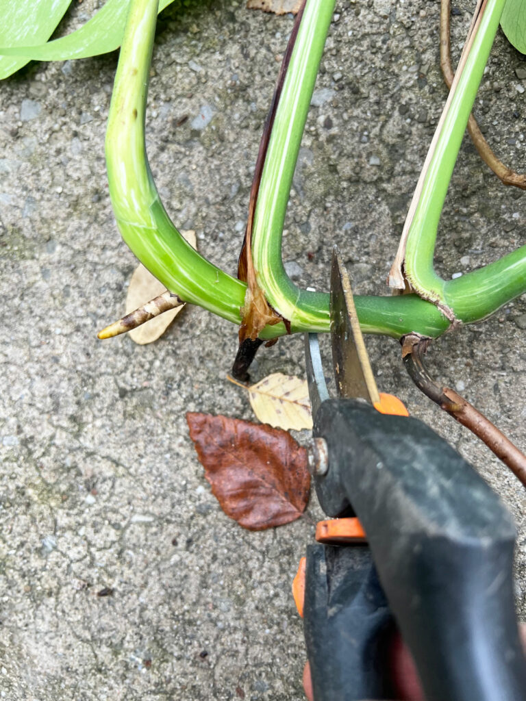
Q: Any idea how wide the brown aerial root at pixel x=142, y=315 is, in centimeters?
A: It measures about 0.6 cm.
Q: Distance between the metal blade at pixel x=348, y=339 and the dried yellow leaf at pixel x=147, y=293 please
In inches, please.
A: They're about 4.9 in apart.
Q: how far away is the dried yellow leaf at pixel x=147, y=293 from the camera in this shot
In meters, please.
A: Somewhere near 0.334 m.
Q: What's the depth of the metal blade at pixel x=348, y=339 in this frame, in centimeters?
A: 24.1 cm from the camera.
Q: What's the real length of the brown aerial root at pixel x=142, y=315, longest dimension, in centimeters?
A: Best guess, 3.1 cm.
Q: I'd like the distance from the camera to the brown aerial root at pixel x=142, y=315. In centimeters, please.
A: The depth is 25.4 cm.
